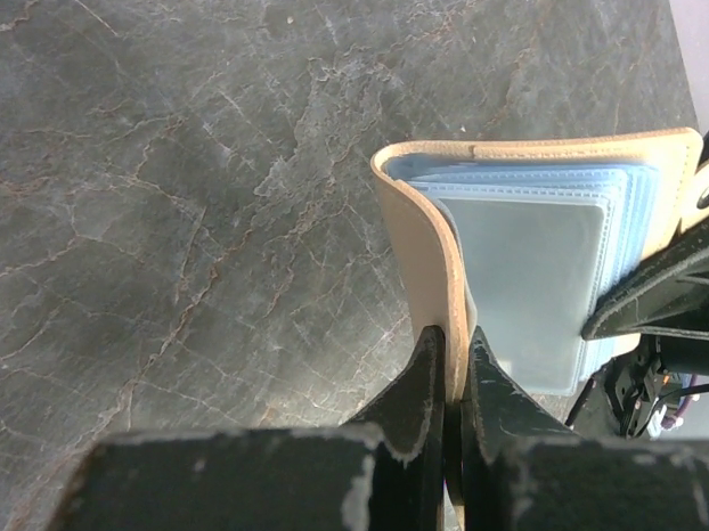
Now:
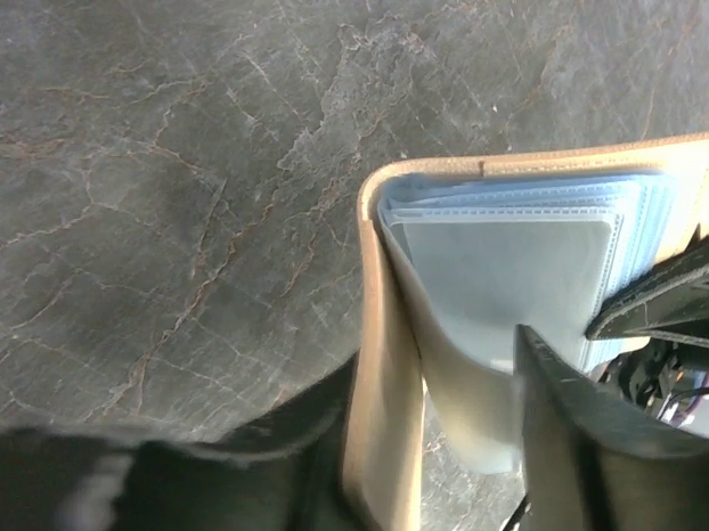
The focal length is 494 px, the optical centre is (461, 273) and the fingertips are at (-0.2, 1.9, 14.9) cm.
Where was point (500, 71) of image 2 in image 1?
[466, 93]
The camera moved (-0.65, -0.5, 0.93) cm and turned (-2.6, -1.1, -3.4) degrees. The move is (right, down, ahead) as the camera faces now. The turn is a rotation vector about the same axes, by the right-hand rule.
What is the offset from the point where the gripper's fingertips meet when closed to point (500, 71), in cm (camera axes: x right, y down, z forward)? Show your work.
Match in image 1: (466, 93)
Lens distortion: small
Corrected for the turn = (466, 93) rotated by (2.6, 1.1, 3.4) degrees = (487, 68)
Disparity in x = 487 − 500 = -13 px
Pixels from centre = 487 − 461 = 26 px
Depth = (focal length × move right − pixels from centre × move ahead) / disparity = (494 × (-0.65) − 26 × 0.93) / (-13) = (-321.1 − 24.18) / (-13) = -345.28 / (-13) = 26.6 cm
Right of the camera = (x − centre x) × depth / focal length = (500 − 461) × 26.6 / 494 = 2.1 cm
Down from the camera = (y − centre y) × depth / focal length = (71 − 273) × 26.6 / 494 = -10.9 cm
Offset = (right, down, depth) − fingertips = (2.1, -10.9, 26.6) − (-0.2, 1.9, 14.9) = (2.3, -12.8, 11.7) cm
If I closed now, would that point be between the fingertips? no
